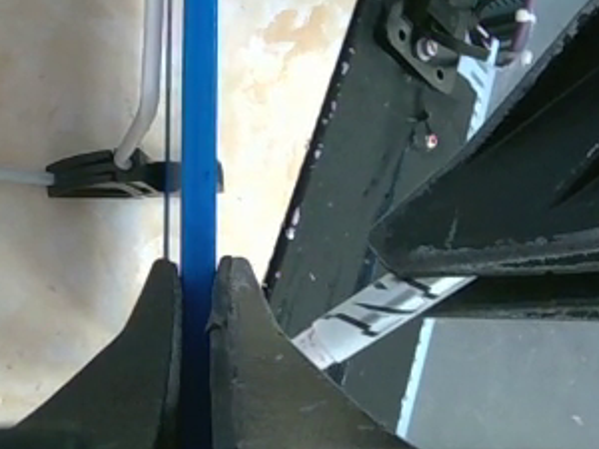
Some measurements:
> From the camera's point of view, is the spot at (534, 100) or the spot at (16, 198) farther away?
The spot at (16, 198).
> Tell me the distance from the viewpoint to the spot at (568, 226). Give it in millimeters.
Maybe 167 millimetres.
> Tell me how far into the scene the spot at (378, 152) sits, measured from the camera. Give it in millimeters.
Roughly 484 millimetres.
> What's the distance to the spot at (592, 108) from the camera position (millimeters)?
Around 180 millimetres.
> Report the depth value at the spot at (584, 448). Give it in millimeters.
About 36 millimetres.
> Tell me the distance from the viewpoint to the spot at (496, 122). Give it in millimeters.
About 185 millimetres from the camera.
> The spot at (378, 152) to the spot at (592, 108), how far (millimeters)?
About 305 millimetres.
